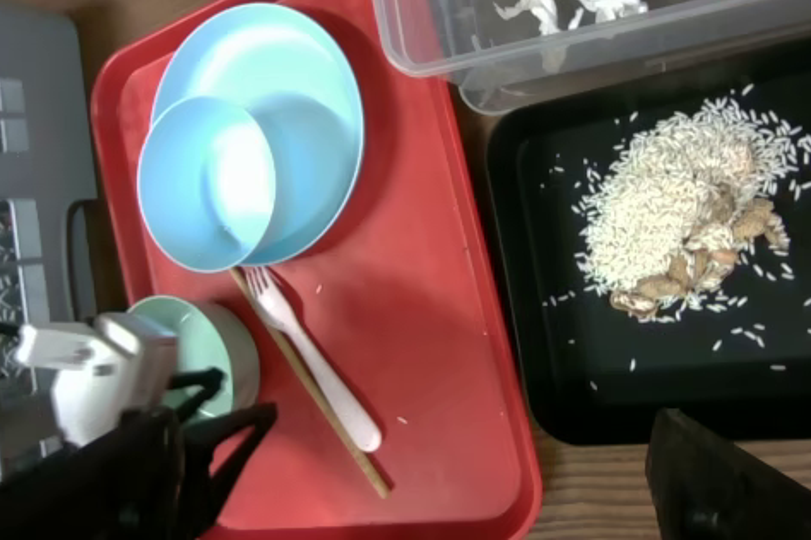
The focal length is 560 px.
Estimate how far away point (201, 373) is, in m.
0.37
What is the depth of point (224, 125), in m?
0.41
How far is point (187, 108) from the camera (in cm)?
38.1
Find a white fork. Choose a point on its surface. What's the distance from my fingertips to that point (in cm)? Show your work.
Where the fingertips would meet: pixel (412, 434), depth ≈ 9.5 cm
White fork: pixel (276, 311), depth ≈ 40.0 cm
Forward = object depth - fingertip depth = 40.0 - 9.5 = 30.5 cm
Right of the fingertips ≈ -9.9 cm
Down from the fingertips ≈ 2.3 cm
Total distance = sqrt(forward^2 + right^2 + down^2) = sqrt(30.5^2 + (-9.9)^2 + 2.3^2) = 32.1 cm
